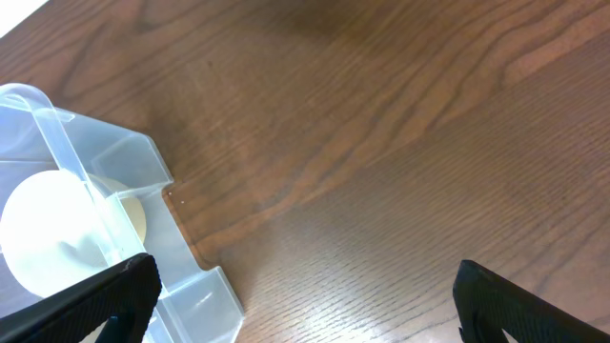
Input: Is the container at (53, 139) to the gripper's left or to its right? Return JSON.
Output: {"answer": "left"}
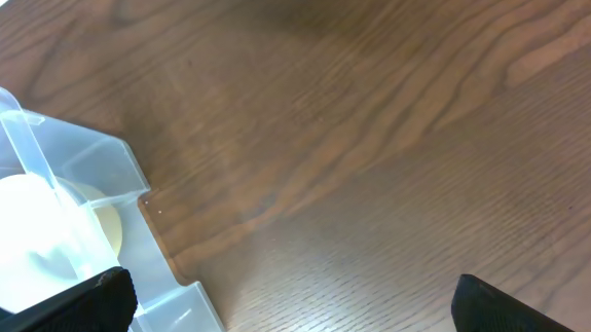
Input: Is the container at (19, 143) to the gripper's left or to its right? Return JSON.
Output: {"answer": "left"}
